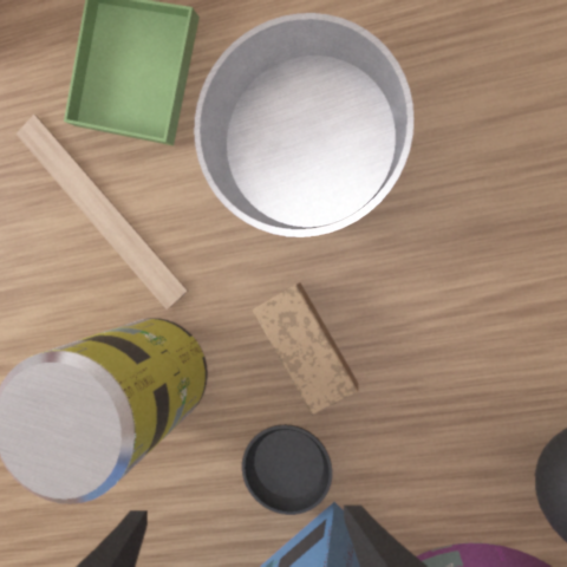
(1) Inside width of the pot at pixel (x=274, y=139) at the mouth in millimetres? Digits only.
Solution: 102
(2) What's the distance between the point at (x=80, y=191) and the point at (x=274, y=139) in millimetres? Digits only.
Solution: 125
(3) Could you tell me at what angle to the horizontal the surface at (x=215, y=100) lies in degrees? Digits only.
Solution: 86
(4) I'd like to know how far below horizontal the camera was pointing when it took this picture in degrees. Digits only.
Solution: 81
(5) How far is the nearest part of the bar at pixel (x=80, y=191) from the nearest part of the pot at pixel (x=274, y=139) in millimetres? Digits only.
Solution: 61
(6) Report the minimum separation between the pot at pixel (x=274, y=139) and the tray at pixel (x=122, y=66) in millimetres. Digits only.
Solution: 28
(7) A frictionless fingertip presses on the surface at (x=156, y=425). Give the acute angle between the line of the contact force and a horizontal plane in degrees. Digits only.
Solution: 0
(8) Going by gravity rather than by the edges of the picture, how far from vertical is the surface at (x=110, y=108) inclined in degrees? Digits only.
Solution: 90
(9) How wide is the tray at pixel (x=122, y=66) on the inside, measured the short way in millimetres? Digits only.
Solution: 62
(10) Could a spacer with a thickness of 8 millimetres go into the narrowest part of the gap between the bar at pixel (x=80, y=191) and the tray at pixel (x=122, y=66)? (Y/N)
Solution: Y.
